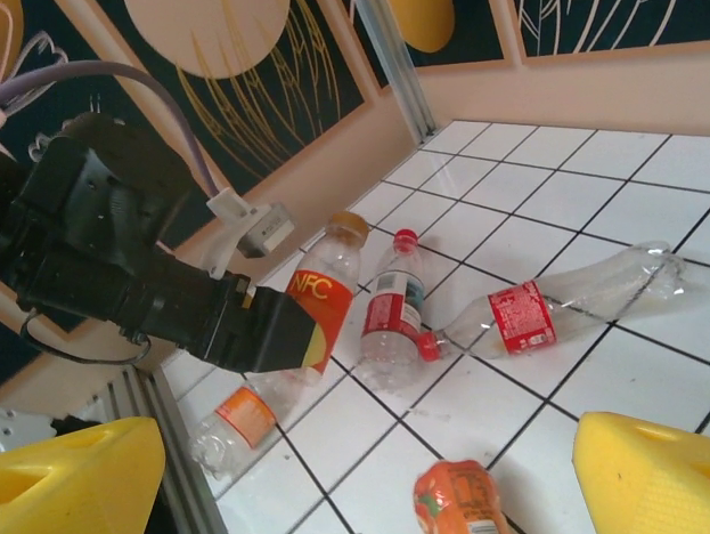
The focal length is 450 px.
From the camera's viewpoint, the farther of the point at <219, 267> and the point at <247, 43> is the point at <247, 43>.
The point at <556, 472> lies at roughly 34.8 centimeters from the camera.
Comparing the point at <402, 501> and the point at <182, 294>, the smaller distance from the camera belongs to the point at <182, 294>.
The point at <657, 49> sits 52.7 centimeters from the camera.
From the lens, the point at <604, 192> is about 55.0 centimeters away.
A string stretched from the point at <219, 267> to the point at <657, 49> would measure 56.0 centimeters.
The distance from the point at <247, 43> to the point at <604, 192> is 58.2 centimeters.
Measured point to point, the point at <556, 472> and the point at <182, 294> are 31.2 centimeters apart.
